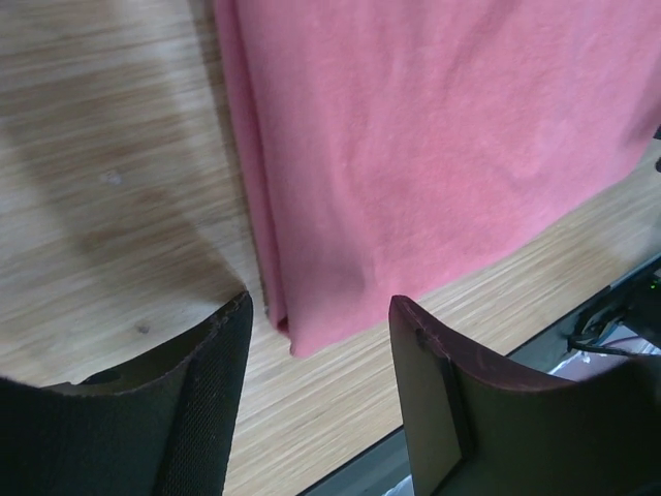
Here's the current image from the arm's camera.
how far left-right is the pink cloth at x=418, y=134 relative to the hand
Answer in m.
0.034 right
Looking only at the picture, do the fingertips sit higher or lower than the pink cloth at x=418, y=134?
lower
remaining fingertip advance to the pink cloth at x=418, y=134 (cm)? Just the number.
3.8
